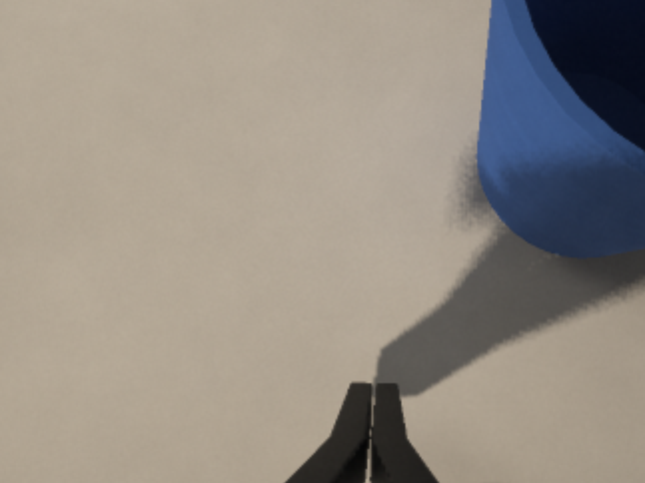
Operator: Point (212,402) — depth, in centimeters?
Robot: 18.5 cm
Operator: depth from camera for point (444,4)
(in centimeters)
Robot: 20.5 cm
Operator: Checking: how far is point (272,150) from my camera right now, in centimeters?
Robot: 19.8 cm
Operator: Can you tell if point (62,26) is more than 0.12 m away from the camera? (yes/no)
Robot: yes
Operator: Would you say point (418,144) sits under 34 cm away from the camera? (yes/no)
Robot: yes
